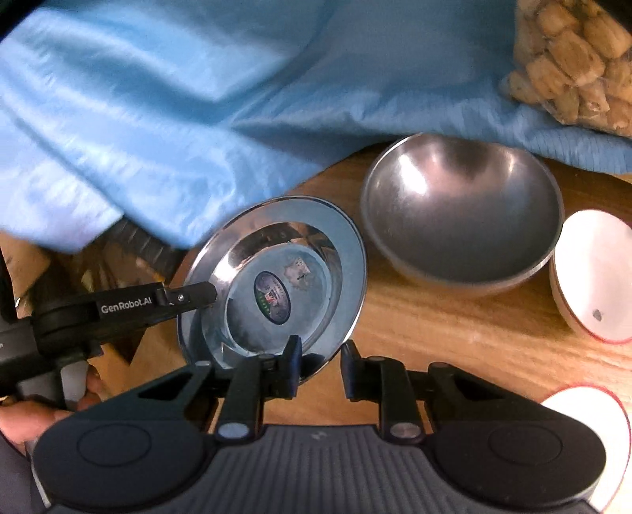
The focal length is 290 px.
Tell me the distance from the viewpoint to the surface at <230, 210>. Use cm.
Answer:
28.0 cm.
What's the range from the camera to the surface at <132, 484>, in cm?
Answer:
3.4 cm.
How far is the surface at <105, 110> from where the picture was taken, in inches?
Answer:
6.6 in.
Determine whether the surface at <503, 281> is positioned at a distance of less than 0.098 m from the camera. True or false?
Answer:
False.
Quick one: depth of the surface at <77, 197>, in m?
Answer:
0.180 m.
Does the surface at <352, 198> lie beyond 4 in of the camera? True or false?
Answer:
True.
